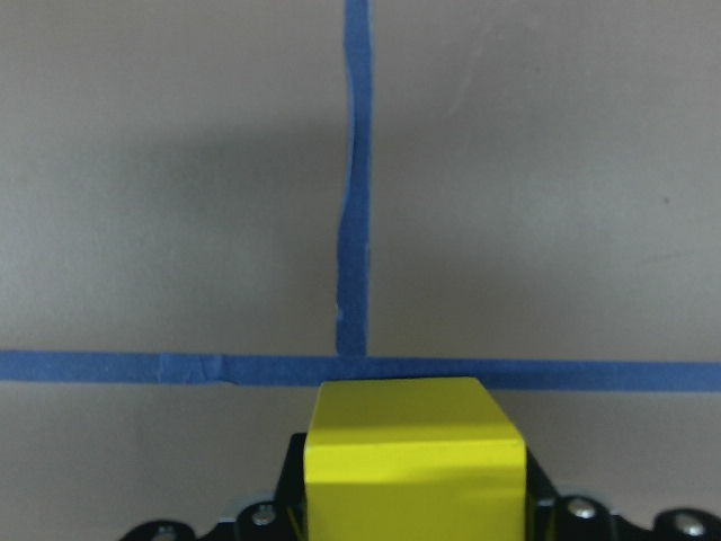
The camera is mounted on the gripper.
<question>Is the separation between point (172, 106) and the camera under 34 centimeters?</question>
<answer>Yes.</answer>
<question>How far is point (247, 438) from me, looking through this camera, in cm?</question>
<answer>Roughly 17.2 centimeters from the viewpoint.</answer>
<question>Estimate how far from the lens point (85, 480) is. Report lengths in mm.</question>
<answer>About 172 millimeters from the camera.</answer>
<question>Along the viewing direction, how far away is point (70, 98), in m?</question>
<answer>Approximately 0.163 meters.</answer>
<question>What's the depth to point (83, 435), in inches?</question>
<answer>Somewhere near 6.7 inches.</answer>
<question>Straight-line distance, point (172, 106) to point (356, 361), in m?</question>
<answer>0.100 meters or so.</answer>
